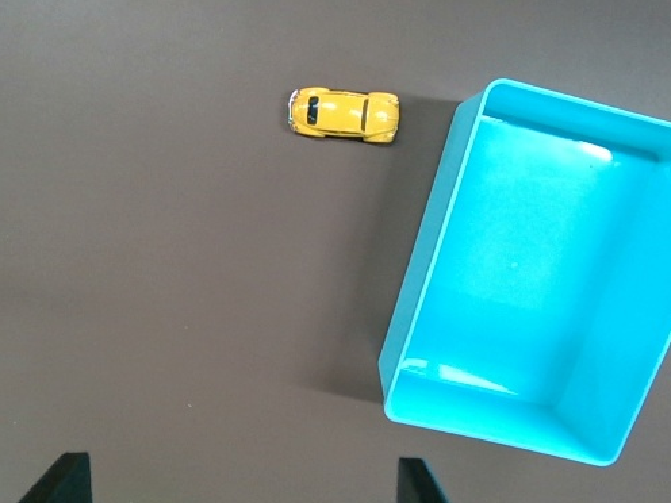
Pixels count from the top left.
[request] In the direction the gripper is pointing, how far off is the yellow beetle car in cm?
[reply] Approximately 35.9 centimetres
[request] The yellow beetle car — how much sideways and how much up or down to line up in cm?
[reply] Right: 5.0 centimetres and up: 17.7 centimetres
